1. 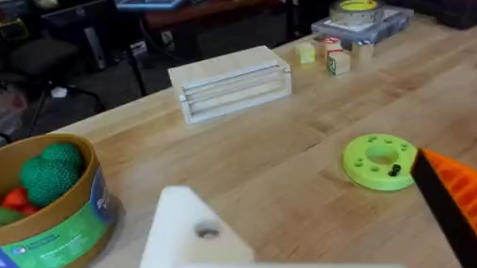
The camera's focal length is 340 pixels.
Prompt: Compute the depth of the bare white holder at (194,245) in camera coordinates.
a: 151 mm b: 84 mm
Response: a: 151 mm

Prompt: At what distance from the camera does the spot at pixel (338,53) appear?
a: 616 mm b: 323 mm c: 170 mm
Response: a: 616 mm

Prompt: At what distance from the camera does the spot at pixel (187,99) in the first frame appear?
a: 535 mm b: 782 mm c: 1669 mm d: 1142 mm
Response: a: 535 mm

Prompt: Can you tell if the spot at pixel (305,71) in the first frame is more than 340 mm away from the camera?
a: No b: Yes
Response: b: Yes

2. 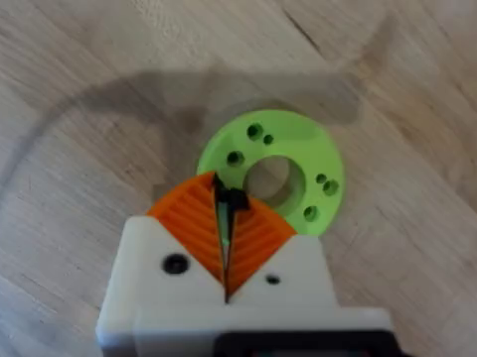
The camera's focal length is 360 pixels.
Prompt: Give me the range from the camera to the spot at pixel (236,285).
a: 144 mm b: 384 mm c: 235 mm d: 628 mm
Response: a: 144 mm

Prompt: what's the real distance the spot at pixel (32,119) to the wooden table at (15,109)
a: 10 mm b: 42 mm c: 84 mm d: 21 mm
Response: a: 10 mm

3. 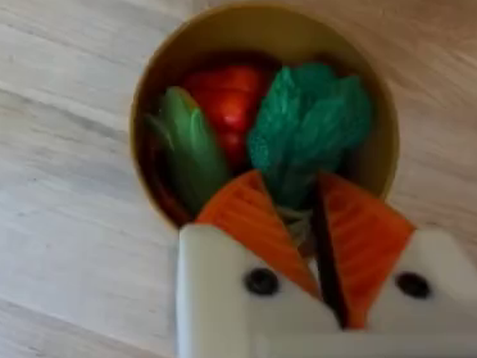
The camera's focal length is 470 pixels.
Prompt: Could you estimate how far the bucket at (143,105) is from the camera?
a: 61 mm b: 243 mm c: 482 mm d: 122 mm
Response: b: 243 mm

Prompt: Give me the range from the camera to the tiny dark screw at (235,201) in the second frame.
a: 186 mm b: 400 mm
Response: a: 186 mm

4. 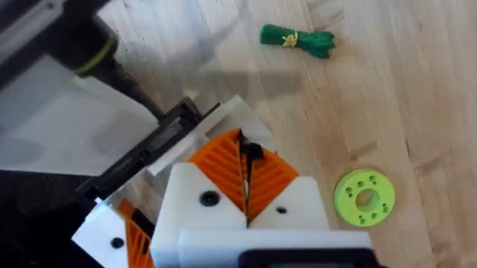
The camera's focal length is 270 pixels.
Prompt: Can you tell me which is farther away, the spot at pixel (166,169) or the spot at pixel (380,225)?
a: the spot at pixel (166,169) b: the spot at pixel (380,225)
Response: b: the spot at pixel (380,225)

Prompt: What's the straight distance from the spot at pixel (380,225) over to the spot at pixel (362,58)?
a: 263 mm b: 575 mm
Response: a: 263 mm

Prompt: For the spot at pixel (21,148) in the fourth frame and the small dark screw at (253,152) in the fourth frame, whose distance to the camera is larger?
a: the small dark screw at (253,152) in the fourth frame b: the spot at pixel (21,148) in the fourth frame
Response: a: the small dark screw at (253,152) in the fourth frame

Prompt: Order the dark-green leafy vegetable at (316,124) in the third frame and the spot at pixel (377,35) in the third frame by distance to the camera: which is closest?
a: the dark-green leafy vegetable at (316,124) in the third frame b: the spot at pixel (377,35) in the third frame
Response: a: the dark-green leafy vegetable at (316,124) in the third frame

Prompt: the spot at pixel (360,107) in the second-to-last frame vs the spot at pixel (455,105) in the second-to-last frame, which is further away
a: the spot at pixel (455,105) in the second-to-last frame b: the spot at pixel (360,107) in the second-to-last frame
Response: a: the spot at pixel (455,105) in the second-to-last frame

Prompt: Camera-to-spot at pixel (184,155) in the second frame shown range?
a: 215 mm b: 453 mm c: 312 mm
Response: a: 215 mm

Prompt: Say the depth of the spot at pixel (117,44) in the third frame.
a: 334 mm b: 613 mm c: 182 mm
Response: a: 334 mm

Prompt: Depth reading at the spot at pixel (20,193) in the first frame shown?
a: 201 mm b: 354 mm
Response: b: 354 mm

